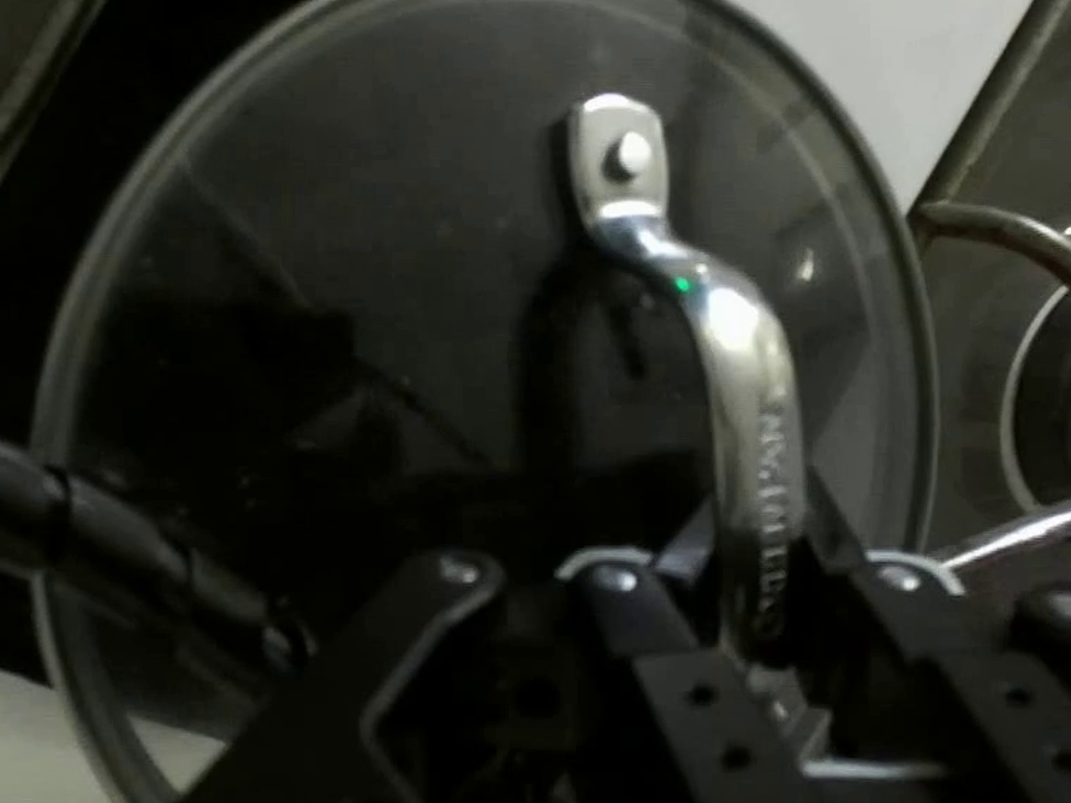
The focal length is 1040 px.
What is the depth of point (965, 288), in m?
0.28
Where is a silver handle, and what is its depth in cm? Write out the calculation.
Location: (613, 153)
Edges: (618, 96), (787, 566)
Apparent size = sqrt((787 - 618)^2 + (566 - 96)^2) = 499 px
Physical size: about 7.2 cm
Distance from the camera = focal length * physical size / apparent size = 1040 * 7.2 / 499 = 15.0 cm
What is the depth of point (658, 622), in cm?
11.7
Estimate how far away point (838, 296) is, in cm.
18.9
